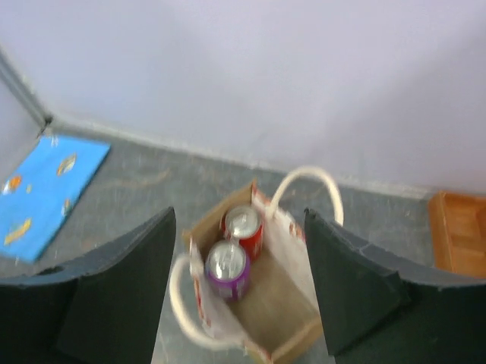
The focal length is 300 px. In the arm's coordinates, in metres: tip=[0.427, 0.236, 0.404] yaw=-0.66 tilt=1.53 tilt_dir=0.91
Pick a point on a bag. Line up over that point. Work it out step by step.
Bag: at (274, 324)
Going straight down, the gripper lands at: (248, 341)
Error right in the image ≈ 0.042 m
Error up in the image ≈ 0.025 m
Image right, in the arm's axes = (cos(yaw), sin(yaw)) = (cos(-0.66), sin(-0.66)) = (0.790, -0.613)
Image up, in the arm's axes = (-sin(yaw), cos(yaw)) = (0.613, 0.790)
Move = error right * image right + error up * image up = 0.042 * (0.790, -0.613) + 0.025 * (0.613, 0.790) = (0.049, -0.006) m
Target = tip + move = (0.427, 0.236) + (0.049, -0.006) = (0.476, 0.230) m
Length of the move = sqrt(0.049^2 + (-0.006)^2) = 0.049 m
Lined up before the move (within 0.02 m)? 0.049 >= 0.02, so no
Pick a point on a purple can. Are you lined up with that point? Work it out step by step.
Purple can: at (226, 262)
Going straight down, the gripper lands at: (248, 341)
Error right in the image ≈ -0.028 m
Error up in the image ≈ 0.083 m
Image right, in the arm's axes = (cos(yaw), sin(yaw)) = (cos(-0.66), sin(-0.66)) = (0.790, -0.613)
Image up, in the arm's axes = (-sin(yaw), cos(yaw)) = (0.613, 0.790)
Move = error right * image right + error up * image up = -0.028 * (0.790, -0.613) + 0.083 * (0.613, 0.790) = (0.029, 0.083) m
Target = tip + move = (0.427, 0.236) + (0.029, 0.083) = (0.456, 0.319) m
Length of the move = sqrt(0.029^2 + 0.083^2) = 0.088 m
Lined up (within 0.02 m)? 0.088 >= 0.02, so no
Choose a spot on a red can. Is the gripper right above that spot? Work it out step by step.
Red can: at (241, 224)
Going straight down, the gripper lands at: (248, 341)
Error right in the image ≈ -0.006 m
Error up in the image ≈ 0.143 m
Image right, in the arm's axes = (cos(yaw), sin(yaw)) = (cos(-0.66), sin(-0.66)) = (0.790, -0.613)
Image up, in the arm's axes = (-sin(yaw), cos(yaw)) = (0.613, 0.790)
Move = error right * image right + error up * image up = -0.006 * (0.790, -0.613) + 0.143 * (0.613, 0.790) = (0.083, 0.117) m
Target = tip + move = (0.427, 0.236) + (0.083, 0.117) = (0.510, 0.353) m
Length of the move = sqrt(0.083^2 + 0.117^2) = 0.143 m
Lined up (within 0.02 m)? 0.143 >= 0.02, so no
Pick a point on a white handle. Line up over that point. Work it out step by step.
White handle: at (339, 214)
Going straight down, the gripper lands at: (248, 341)
Error right in the image ≈ 0.107 m
Error up in the image ≈ 0.095 m
Image right, in the arm's axes = (cos(yaw), sin(yaw)) = (cos(-0.66), sin(-0.66)) = (0.790, -0.613)
Image up, in the arm's axes = (-sin(yaw), cos(yaw)) = (0.613, 0.790)
Move = error right * image right + error up * image up = 0.107 * (0.790, -0.613) + 0.095 * (0.613, 0.790) = (0.143, 0.009) m
Target = tip + move = (0.427, 0.236) + (0.143, 0.009) = (0.570, 0.245) m
Length of the move = sqrt(0.143^2 + 0.009^2) = 0.143 m
Lined up before the move (within 0.02 m)? 0.143 >= 0.02, so no
